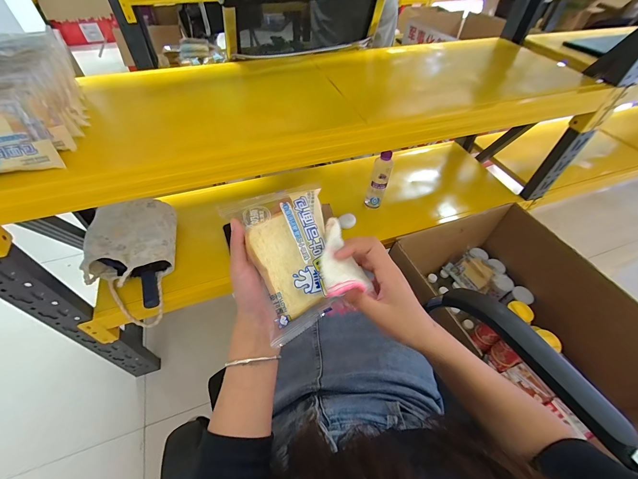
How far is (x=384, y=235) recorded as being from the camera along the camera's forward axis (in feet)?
3.82

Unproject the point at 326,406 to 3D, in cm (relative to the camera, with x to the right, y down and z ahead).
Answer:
(1.0, 22.2, 37.7)

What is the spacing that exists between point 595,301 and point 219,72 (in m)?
1.19

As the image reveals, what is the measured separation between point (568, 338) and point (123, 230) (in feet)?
4.35

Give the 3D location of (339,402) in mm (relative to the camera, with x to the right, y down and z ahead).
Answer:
(28, 221, 385)

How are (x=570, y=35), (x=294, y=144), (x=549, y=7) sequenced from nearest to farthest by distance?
(x=294, y=144), (x=570, y=35), (x=549, y=7)

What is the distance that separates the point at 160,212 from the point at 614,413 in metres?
0.95

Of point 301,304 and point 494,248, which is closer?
point 301,304

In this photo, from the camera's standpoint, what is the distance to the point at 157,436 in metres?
0.87

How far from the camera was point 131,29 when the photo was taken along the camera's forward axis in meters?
1.25

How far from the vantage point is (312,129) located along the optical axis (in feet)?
2.18

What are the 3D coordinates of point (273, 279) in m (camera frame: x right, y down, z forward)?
(-0.047, 0.041, 0.293)

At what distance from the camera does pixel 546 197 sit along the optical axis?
1406mm

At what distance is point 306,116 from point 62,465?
1390 millimetres

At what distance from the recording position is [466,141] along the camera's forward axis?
116.0 cm

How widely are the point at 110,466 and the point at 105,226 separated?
0.93m

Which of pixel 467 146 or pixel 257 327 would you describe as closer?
pixel 257 327

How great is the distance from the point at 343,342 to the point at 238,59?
2.357 ft

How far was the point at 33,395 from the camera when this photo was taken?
1451 mm

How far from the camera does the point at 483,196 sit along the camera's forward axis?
109.4 cm

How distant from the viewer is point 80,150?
0.47 metres

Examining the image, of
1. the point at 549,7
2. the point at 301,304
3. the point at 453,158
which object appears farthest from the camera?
the point at 549,7

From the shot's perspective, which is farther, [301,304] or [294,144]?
[294,144]
